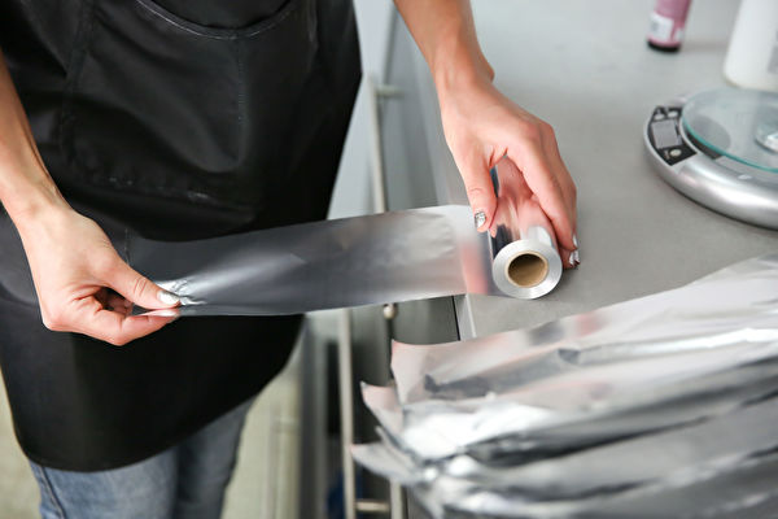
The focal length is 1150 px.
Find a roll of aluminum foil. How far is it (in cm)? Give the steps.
Location: (358, 260)
Endpoints: (140, 271), (553, 244)
Span in the image = sqrt((553 - 140)^2 + (271 - 244)^2) = 414 px
True span ≈ 35.0 cm
Distance = focal length * true span / span in the image = 1150 * 35.0 / 414 = 97.2 cm
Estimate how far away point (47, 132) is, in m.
0.945
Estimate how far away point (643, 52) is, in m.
1.195
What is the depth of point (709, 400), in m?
0.784
